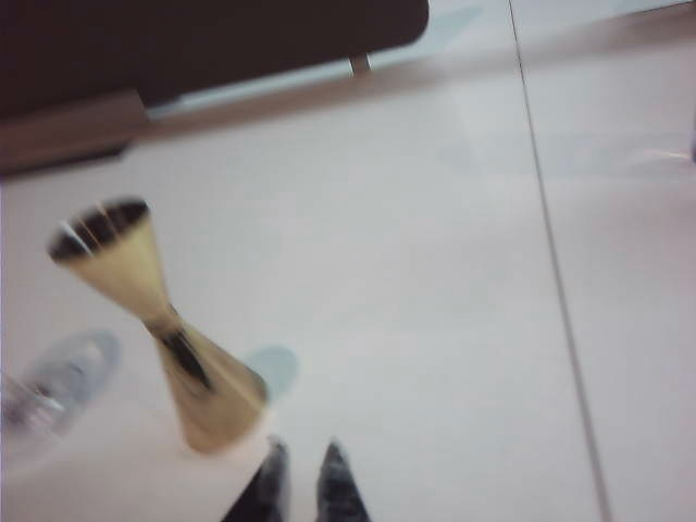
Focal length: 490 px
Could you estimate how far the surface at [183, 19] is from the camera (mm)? 664 mm or so.
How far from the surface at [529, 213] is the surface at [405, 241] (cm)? About 9 cm.
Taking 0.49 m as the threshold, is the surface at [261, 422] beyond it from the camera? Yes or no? No
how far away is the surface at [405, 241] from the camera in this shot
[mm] 358 mm from the camera.
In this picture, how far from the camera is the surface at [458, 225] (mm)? About 356 mm.
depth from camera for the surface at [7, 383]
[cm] That's 33 cm.
